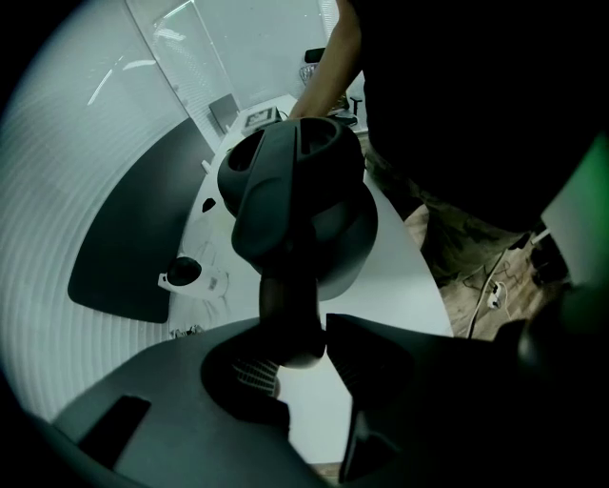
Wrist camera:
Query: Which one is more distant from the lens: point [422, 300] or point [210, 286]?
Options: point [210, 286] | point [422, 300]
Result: point [210, 286]
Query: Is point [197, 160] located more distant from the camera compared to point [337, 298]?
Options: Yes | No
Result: Yes
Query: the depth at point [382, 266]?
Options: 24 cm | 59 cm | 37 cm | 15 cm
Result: 24 cm
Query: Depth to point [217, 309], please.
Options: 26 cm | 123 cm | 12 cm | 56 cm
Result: 26 cm
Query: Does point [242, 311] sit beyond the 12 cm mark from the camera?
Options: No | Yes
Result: Yes
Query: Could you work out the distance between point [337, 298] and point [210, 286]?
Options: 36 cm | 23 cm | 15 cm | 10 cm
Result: 23 cm
